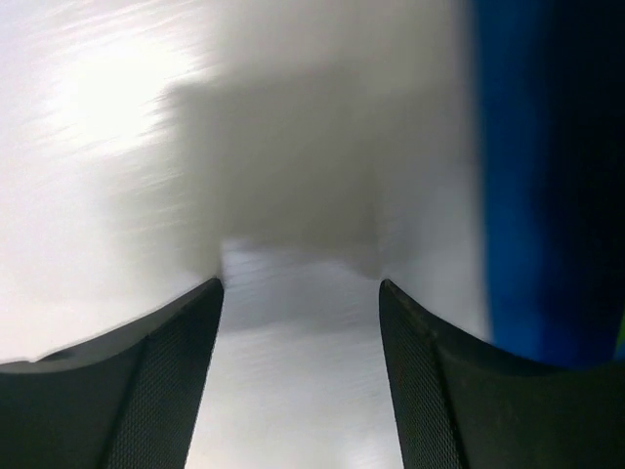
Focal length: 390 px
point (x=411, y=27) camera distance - 5 in.
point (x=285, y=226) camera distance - 6 in.
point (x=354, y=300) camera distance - 6 in.
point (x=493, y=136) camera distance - 5 in.
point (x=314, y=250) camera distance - 6 in.
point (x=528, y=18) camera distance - 4 in.
